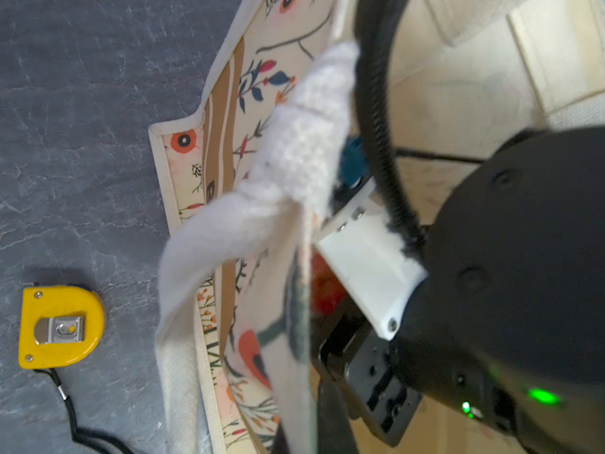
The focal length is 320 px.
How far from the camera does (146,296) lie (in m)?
0.298

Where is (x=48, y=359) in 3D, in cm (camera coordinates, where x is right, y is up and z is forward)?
(-19.3, -9.4, 25.0)

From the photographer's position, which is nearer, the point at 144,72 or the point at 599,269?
the point at 599,269

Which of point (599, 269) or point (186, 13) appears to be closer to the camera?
point (599, 269)

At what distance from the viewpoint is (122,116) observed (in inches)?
12.06

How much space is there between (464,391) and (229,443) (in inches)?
10.04

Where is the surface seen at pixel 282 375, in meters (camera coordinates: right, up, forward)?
(-0.004, -0.028, 0.065)

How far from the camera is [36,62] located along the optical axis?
0.935 ft

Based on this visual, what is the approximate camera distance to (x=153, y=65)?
12.65 inches

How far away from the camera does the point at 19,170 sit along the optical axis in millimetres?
273

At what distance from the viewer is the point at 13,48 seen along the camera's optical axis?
280mm

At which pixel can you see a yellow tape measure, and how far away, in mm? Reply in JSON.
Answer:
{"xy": [59, 327], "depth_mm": 252}

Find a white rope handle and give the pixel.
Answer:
(304, 137)

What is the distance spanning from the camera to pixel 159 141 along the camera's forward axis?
31.4cm

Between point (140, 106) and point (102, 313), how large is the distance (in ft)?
0.593

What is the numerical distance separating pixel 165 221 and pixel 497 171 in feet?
0.949

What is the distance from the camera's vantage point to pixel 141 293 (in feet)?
0.973

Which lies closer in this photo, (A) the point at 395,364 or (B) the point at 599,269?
(B) the point at 599,269

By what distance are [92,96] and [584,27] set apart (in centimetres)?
36.2
